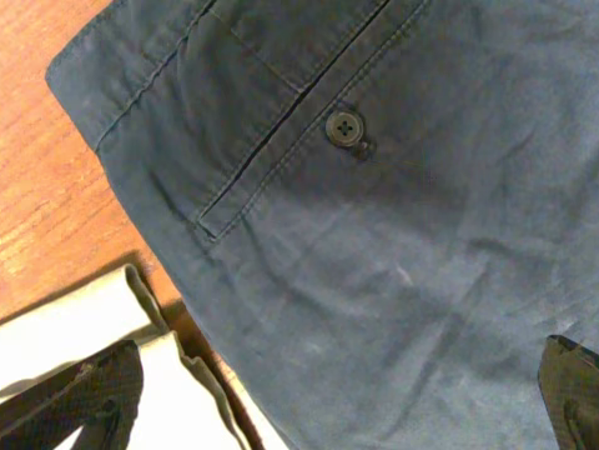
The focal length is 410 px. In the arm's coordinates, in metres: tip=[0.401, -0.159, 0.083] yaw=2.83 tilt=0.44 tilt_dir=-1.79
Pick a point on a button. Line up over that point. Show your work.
Button: pixel (345, 123)
Going straight down, the gripper lands at: (345, 310)
Error right in the image ≈ 0.000 m
Error up in the image ≈ 0.077 m
Image right, in the arm's axes = (cos(yaw), sin(yaw)) = (cos(2.83), sin(2.83)) = (-0.952, 0.307)
Image up, in the arm's axes = (-sin(yaw), cos(yaw)) = (-0.307, -0.952)
Move = error right * image right + error up * image up = 0.000 * (-0.952, 0.307) + 0.077 * (-0.307, -0.952) = (-0.024, -0.073) m
Target = tip + move = (0.401, -0.159) + (-0.024, -0.073) = (0.377, -0.232) m
Length of the move = sqrt((-0.024)^2 + (-0.073)^2) = 0.077 m
Already lined up (within 0.02 m)? 0.077 >= 0.02, so no
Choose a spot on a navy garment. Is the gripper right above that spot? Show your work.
Navy garment: pixel (381, 273)
Going straight down, the gripper lands at: (345, 310)
Error right in the image ≈ 0.015 m
Error up in the image ≈ 0.015 m
Image right, in the arm's axes = (cos(yaw), sin(yaw)) = (cos(2.83), sin(2.83)) = (-0.952, 0.307)
Image up, in the arm's axes = (-sin(yaw), cos(yaw)) = (-0.307, -0.952)
Move = error right * image right + error up * image up = 0.015 * (-0.952, 0.307) + 0.015 * (-0.307, -0.952) = (-0.019, -0.010) m
Target = tip + move = (0.401, -0.159) + (-0.019, -0.010) = (0.382, -0.169) m
Length of the move = sqrt((-0.019)^2 + (-0.010)^2) = 0.021 m
Lined up (within 0.02 m)? 0.021 >= 0.02, so no
